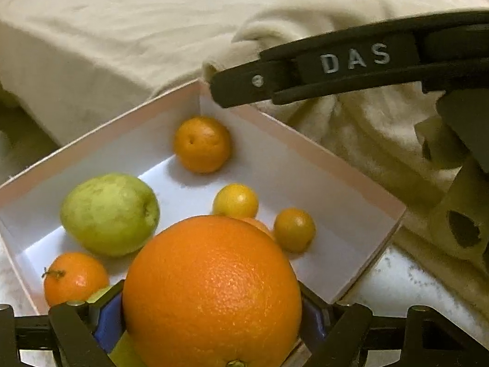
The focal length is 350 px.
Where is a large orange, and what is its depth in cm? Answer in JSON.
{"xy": [212, 297], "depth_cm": 9.7}
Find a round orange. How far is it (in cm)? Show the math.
Position in the image: (202, 145)
Endpoints: (181, 124), (224, 165)
Apparent size = sqrt((224 - 181)**2 + (165 - 124)**2) = 59 px
True size ~ 4.9 cm
Distance = focal length * true size / apparent size = 350 * 4.9 / 59 = 29.1 cm
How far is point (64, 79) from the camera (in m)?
0.60
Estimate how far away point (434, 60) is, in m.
0.08
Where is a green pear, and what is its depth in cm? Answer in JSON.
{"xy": [110, 213], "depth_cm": 21.0}
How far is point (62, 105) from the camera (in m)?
0.69
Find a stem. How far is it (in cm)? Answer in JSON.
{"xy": [57, 273], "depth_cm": 19.4}
